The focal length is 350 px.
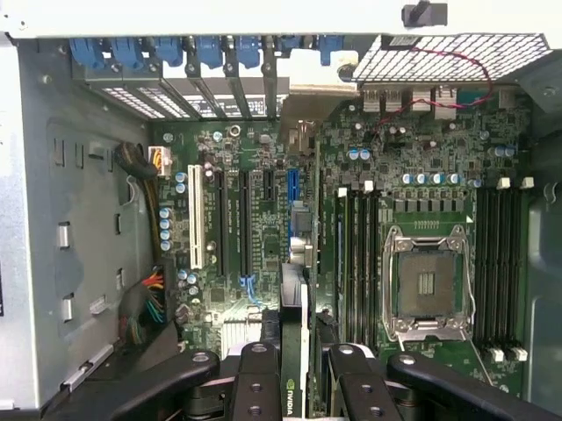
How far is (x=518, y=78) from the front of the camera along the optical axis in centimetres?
24.3

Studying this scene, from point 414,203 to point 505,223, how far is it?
82mm

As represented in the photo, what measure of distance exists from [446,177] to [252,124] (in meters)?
0.172

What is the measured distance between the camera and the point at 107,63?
0.179m

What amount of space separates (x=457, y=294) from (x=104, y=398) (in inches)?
11.73

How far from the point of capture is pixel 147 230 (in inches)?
11.28

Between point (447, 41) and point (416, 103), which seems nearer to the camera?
point (447, 41)

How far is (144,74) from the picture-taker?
18.2 centimetres

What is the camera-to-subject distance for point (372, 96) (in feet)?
0.901

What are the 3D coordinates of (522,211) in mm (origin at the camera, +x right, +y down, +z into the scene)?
(212, -2, 298)

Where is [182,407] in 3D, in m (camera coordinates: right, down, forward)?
(-0.026, 0.052, 0.092)

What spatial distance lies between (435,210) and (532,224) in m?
0.089

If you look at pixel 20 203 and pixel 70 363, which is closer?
pixel 20 203

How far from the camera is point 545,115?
0.275 meters

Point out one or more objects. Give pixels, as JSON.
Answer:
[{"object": "gpu", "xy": [294, 303]}]

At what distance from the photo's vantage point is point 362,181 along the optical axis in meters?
0.293

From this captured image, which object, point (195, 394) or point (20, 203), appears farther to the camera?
point (20, 203)

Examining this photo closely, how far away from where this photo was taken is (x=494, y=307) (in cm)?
30.2
